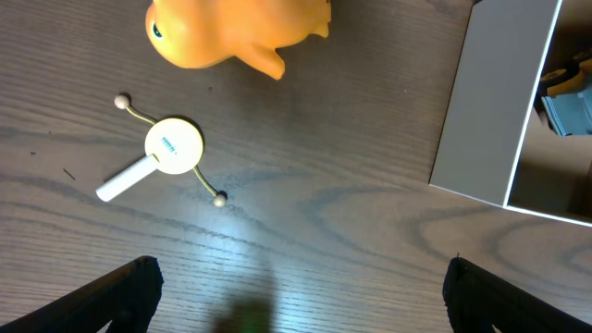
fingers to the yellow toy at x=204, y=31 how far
18.7 centimeters
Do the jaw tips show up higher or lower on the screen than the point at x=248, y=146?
lower
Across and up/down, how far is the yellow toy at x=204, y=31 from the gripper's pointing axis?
left: 6.6 centimeters / up: 6.5 centimeters
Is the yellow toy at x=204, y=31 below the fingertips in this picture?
no
